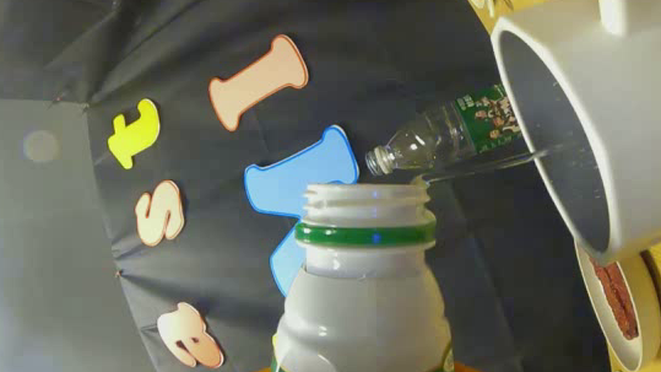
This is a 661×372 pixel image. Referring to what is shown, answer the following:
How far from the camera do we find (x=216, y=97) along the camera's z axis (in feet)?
3.290

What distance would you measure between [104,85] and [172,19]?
0.380 metres

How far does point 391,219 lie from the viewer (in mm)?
97

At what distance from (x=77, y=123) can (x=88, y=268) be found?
618 mm

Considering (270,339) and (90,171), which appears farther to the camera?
(90,171)

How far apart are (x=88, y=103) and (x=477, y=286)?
53.83 inches

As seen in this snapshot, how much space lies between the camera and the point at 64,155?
1255 mm

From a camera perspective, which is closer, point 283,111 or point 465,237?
point 465,237

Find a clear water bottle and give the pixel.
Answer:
(449, 134)

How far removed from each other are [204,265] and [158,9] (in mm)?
798

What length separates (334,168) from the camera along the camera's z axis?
874 millimetres

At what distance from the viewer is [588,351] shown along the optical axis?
60.5 centimetres

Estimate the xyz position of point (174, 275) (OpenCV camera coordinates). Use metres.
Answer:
(-0.463, 0.294, 1.096)

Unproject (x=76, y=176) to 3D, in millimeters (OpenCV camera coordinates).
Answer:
(-943, -53, 1279)

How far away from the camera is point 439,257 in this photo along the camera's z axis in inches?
30.01

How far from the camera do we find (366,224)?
9.6cm

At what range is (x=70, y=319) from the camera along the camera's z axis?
113.2 centimetres

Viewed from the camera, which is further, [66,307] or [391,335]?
[66,307]

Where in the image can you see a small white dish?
[624,298]
